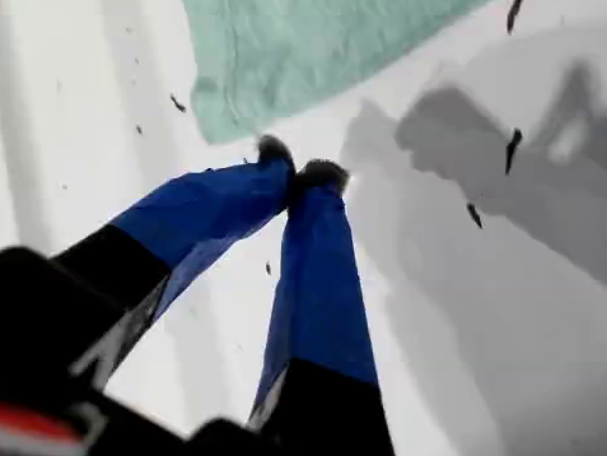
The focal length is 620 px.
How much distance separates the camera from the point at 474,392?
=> 17.2 cm.
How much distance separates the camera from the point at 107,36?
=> 27.0 cm.
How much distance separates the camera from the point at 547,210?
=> 14.9 cm.
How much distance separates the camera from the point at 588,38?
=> 13.6 cm.
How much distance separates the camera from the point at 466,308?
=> 16.9 cm.
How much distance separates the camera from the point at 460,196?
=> 16.5 cm.
